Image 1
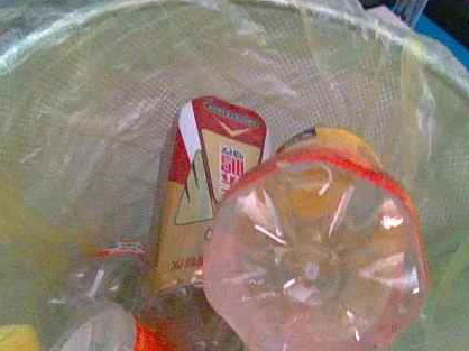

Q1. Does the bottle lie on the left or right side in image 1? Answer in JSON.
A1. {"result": "right"}

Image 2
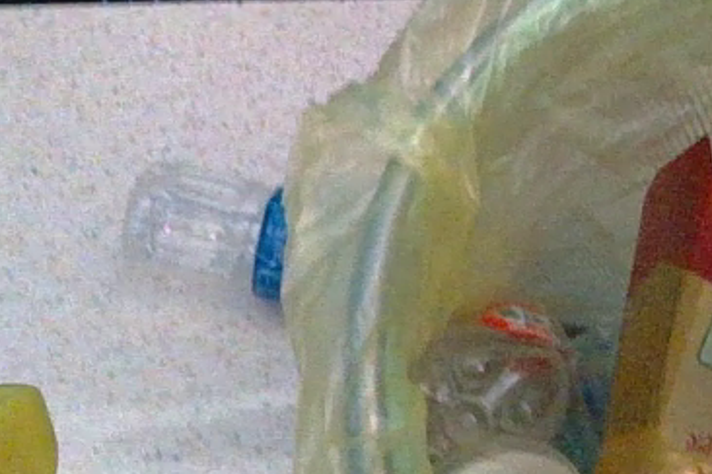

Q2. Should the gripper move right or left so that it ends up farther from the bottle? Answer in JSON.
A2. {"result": "right"}

